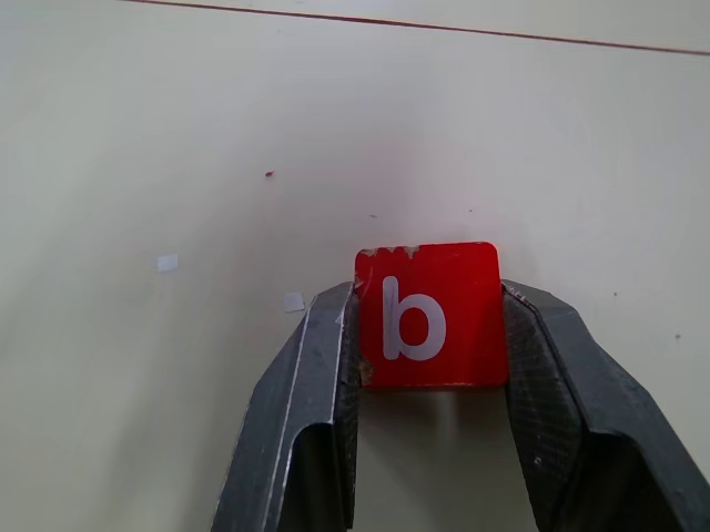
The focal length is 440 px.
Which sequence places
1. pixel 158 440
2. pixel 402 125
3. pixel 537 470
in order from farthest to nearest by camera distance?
pixel 402 125, pixel 158 440, pixel 537 470

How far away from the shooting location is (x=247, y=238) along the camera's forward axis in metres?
0.117

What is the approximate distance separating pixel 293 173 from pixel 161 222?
0.039 meters

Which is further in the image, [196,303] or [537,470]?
[196,303]

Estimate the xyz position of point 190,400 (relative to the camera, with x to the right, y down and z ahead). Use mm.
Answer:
(-36, 31, 100)

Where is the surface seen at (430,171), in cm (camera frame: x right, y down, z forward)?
(2.3, -2.6, 12.2)

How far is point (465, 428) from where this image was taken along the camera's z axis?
0.089 meters

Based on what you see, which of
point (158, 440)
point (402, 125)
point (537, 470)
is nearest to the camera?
point (537, 470)

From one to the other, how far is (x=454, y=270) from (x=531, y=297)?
0.018m

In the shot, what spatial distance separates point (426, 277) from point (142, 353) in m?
0.071

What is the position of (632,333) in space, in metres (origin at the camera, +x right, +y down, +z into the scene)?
(0.062, 0.015, 0.094)

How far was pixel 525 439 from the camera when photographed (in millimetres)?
78

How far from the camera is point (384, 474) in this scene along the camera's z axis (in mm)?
86

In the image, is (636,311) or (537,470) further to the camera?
(636,311)

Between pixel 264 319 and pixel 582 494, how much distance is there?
0.072 metres

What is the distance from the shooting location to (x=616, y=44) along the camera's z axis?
141 millimetres

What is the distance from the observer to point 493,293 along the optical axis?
3.76 inches

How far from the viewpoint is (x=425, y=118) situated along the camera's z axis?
0.434ft

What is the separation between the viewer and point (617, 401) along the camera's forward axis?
2.38 inches

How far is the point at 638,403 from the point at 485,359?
33 mm

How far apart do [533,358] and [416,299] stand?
0.098 ft

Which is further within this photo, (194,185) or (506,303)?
(194,185)

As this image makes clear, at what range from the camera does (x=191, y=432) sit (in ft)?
0.317
